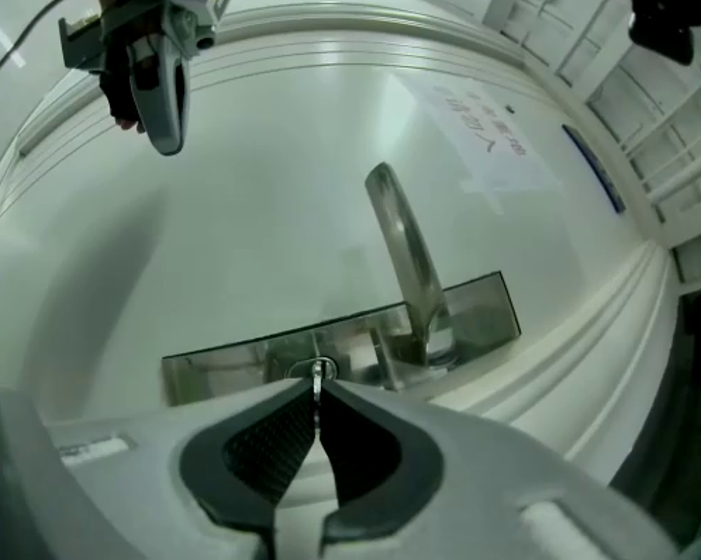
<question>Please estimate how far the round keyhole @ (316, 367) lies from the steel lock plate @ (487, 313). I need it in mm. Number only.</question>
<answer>164</answer>
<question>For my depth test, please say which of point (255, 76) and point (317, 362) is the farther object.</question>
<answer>point (255, 76)</answer>
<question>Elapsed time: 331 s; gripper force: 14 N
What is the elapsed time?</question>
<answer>331 s</answer>
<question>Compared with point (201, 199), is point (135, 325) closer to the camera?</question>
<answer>yes</answer>
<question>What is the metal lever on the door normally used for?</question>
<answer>It is pressed down or turned to unlatch and open the door.</answer>
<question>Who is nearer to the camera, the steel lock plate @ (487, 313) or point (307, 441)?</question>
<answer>point (307, 441)</answer>
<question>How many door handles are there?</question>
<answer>One door handle</answer>
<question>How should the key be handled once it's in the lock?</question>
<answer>Keep it straight and turn it gently without forcing it.</answer>
